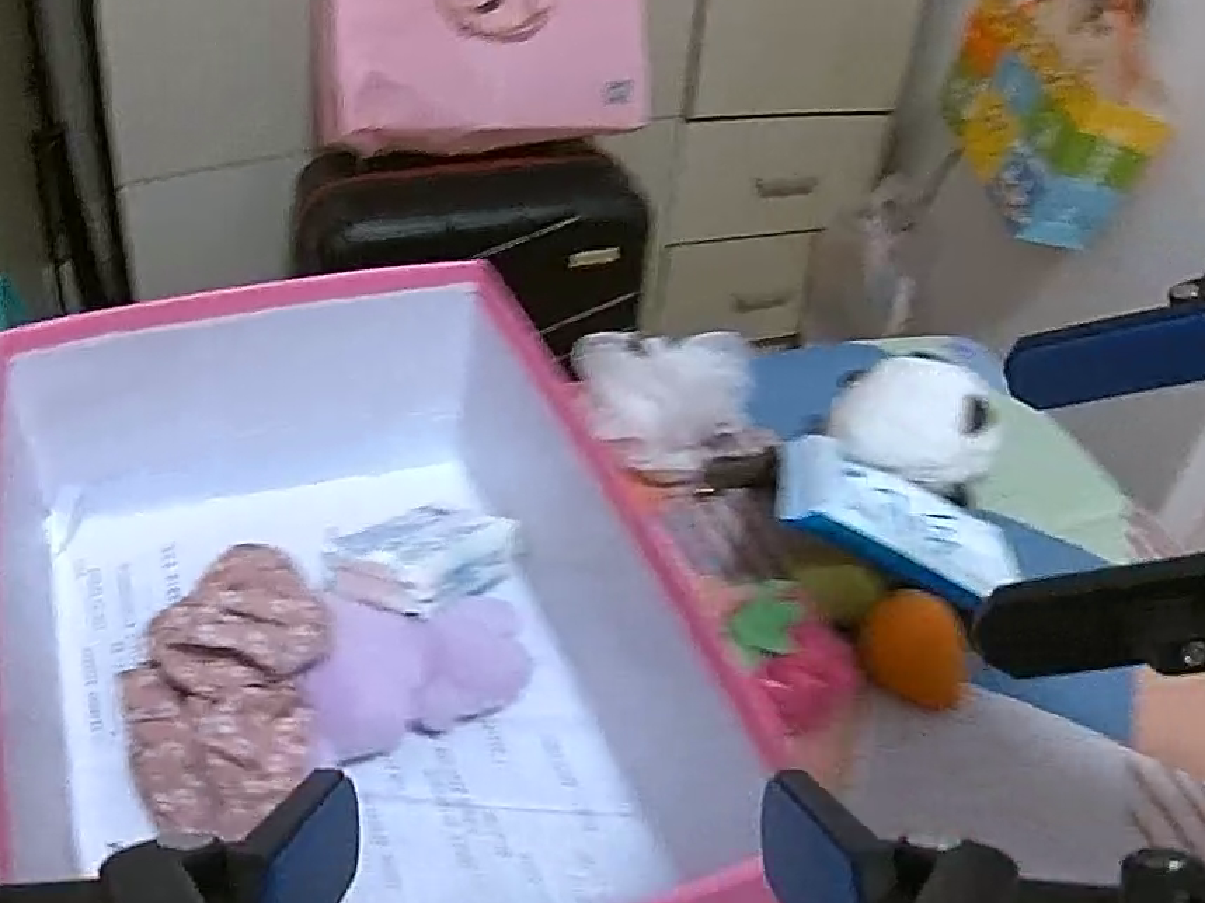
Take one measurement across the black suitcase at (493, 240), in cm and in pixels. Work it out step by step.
Physical size ≈ 35.8 cm
Edge pixels: (295, 215), (644, 259)
Apparent size = sqrt((644 - 295)^2 + (259 - 215)^2) = 352 px
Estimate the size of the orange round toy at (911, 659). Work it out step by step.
Physical size ≈ 4.4 cm
Edge pixels: (894, 695), (942, 599)
Apparent size = sqrt((942 - 894)^2 + (695 - 599)^2) = 107 px
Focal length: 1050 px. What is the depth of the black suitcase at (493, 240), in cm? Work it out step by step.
Distance from the camera = focal length * physical size / apparent size = 1050 * 35.8 / 352 = 106.8 cm
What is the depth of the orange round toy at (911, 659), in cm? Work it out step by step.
Distance from the camera = focal length * physical size / apparent size = 1050 * 4.4 / 107 = 43.2 cm
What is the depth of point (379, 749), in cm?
35.8
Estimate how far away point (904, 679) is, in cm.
41.3
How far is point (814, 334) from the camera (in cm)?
153.8
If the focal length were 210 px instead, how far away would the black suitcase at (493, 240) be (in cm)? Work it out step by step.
Distance from the camera = focal length * physical size / apparent size = 210 * 35.8 / 352 = 21.4 cm
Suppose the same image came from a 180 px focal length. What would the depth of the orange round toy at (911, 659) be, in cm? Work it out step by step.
Distance from the camera = focal length * physical size / apparent size = 180 * 4.4 / 107 = 7.4 cm
